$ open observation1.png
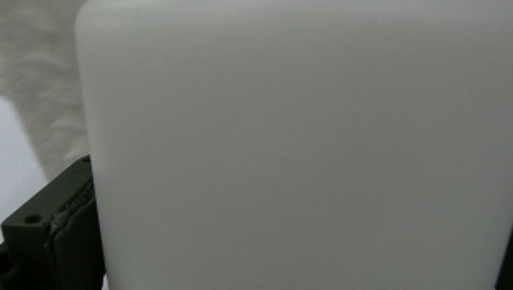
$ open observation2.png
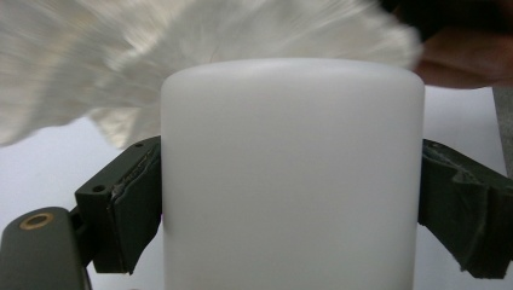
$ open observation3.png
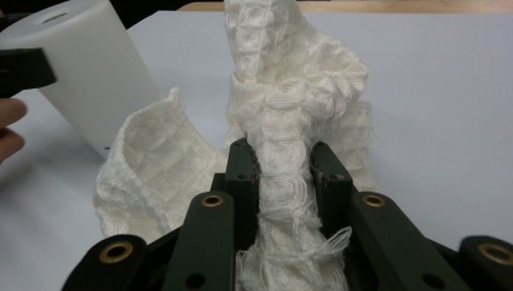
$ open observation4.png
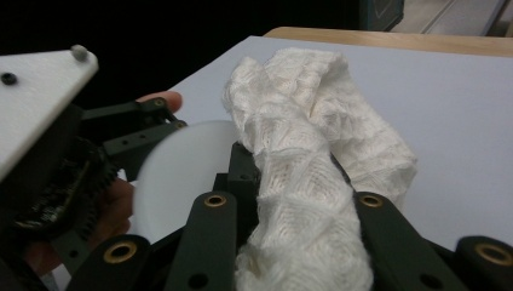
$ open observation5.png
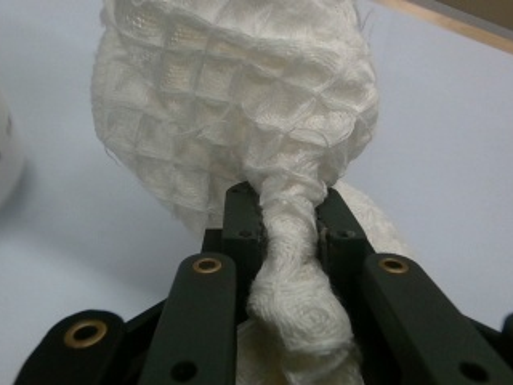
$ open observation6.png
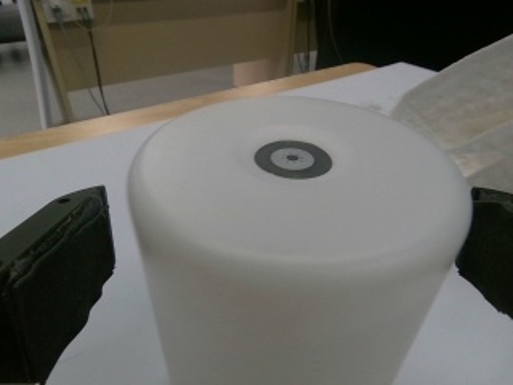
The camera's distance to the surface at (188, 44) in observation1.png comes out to 5.4 cm.
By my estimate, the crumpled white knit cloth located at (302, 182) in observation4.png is 7.2 cm from the camera.
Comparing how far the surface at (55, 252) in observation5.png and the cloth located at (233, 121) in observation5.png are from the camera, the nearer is the cloth located at (233, 121) in observation5.png.
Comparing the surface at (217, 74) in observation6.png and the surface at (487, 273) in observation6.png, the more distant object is the surface at (217, 74) in observation6.png.
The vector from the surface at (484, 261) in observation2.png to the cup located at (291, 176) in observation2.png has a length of 5.3 cm.
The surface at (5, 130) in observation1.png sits 26.1 cm from the camera.
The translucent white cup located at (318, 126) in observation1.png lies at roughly 5.7 cm from the camera.
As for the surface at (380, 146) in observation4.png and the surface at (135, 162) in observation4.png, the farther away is the surface at (135, 162) in observation4.png.
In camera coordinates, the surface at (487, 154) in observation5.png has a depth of 22.7 cm.
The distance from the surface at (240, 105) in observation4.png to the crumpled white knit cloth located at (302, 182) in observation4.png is 3.9 cm.
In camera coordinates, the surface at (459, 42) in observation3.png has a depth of 26.7 cm.
